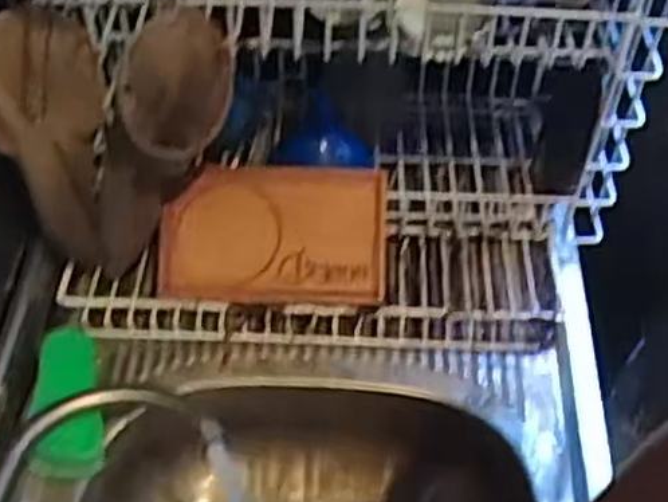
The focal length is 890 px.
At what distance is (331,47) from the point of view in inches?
27.23

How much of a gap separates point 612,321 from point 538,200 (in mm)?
382

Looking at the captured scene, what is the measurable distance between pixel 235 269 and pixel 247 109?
0.275 metres

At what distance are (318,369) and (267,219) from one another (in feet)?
0.453

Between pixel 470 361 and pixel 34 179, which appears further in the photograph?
pixel 470 361

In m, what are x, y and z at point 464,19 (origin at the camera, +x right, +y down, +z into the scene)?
(0.098, -0.173, 0.666)

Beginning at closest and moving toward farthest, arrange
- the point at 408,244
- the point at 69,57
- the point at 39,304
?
the point at 69,57 < the point at 39,304 < the point at 408,244

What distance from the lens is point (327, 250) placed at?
0.778 meters

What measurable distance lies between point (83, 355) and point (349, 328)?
0.760 ft

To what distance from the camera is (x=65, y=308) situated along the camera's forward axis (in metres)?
0.768

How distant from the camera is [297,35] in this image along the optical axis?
0.718m

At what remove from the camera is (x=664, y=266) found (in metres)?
1.082

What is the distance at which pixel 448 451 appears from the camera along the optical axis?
29.89 inches

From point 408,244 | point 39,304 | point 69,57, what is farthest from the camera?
point 408,244

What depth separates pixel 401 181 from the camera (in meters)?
0.901

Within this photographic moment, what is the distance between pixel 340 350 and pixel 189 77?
26.7cm

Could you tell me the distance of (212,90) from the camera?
72.0 centimetres

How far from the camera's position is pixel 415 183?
90.3 cm

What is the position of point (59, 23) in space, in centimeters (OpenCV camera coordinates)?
(-19.7, -16.4, 64.8)

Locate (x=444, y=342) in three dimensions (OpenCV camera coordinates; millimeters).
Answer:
(99, 82, 790)

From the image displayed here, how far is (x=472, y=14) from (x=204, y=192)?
275mm

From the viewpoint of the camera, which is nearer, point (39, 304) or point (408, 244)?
point (39, 304)
